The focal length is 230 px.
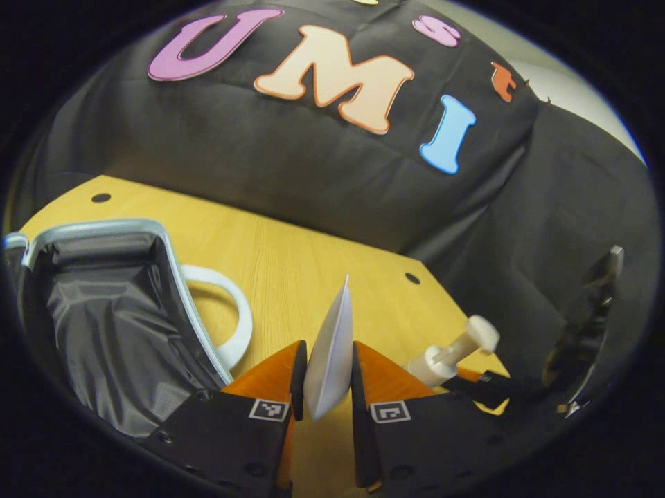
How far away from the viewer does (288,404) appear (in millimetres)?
59

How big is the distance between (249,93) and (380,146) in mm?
351

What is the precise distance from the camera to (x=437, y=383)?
17.0 cm

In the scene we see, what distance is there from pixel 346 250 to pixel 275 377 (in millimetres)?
507

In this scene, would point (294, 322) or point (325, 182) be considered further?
point (325, 182)

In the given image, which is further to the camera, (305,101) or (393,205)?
(393,205)

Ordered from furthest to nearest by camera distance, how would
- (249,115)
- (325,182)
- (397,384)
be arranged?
(325,182)
(249,115)
(397,384)

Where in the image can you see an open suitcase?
(118, 325)

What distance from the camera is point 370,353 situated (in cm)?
11.5

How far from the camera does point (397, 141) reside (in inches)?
19.57

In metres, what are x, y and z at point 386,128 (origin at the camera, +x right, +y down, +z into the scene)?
(0.136, -0.345, 0.472)

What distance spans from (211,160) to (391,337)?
564 millimetres

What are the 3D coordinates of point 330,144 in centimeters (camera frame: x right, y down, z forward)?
(-0.6, -27.9, 47.1)

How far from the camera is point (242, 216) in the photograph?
0.506 m

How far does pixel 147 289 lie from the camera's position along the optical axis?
0.200 meters

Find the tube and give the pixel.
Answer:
[332, 353]

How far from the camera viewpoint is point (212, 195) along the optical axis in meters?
0.485

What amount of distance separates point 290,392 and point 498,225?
2.819ft

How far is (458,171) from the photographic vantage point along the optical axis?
1.908 feet
